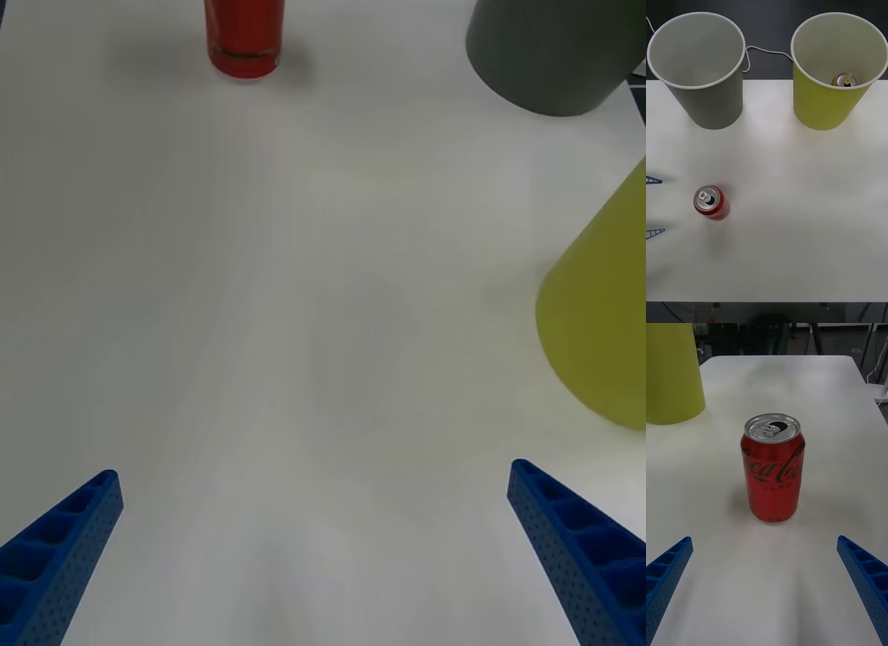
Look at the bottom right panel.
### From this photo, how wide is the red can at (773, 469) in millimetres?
approx. 60 millimeters

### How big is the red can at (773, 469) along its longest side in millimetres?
approx. 127 millimeters

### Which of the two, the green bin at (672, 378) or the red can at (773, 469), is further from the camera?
the green bin

